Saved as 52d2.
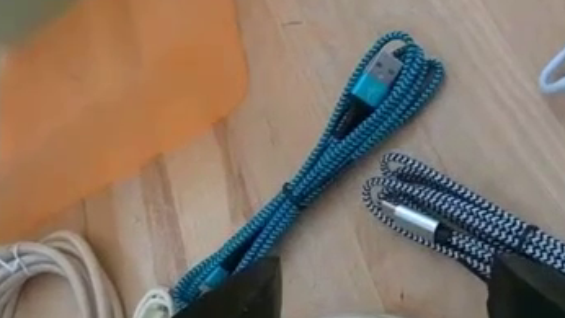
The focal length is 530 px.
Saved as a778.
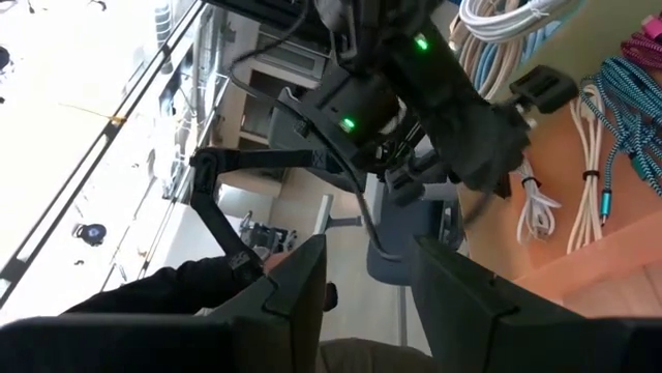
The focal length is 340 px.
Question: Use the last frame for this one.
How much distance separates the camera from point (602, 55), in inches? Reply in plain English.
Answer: Its depth is about 11.7 inches.

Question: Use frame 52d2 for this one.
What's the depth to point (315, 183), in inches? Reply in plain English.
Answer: It's roughly 9.2 inches from the lens.

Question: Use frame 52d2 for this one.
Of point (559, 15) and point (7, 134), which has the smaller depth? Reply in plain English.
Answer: Point (559, 15), I think.

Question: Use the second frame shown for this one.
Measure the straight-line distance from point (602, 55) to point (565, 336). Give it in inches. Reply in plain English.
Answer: That's roughly 14.3 inches.

